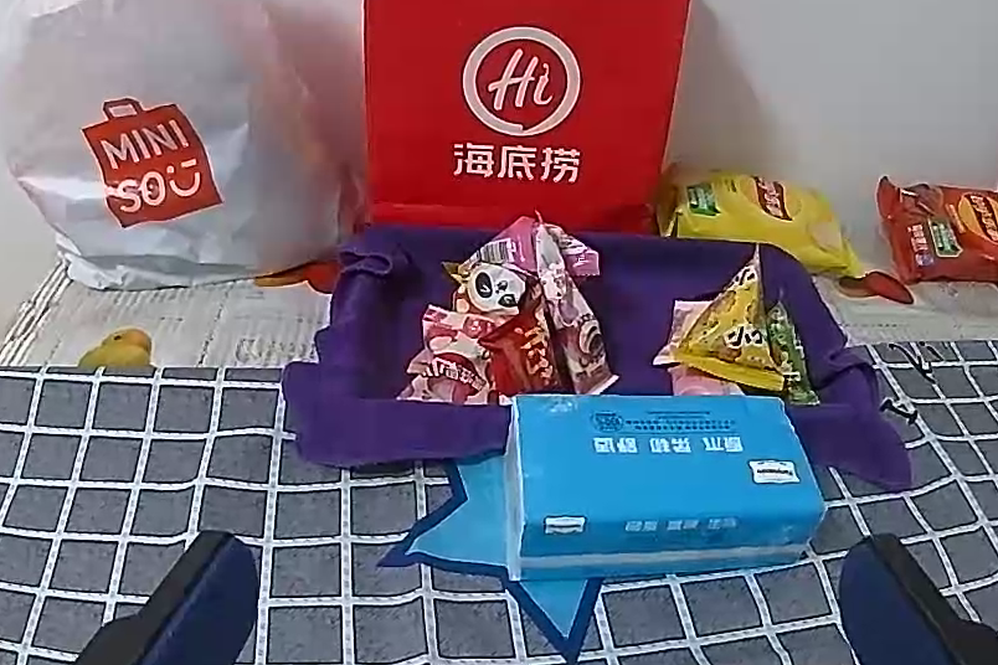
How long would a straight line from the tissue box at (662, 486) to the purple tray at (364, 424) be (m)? 0.164 m
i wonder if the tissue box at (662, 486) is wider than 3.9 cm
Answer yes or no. yes
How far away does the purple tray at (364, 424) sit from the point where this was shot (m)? 0.407 m
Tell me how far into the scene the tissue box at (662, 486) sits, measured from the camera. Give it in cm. 35.9 cm
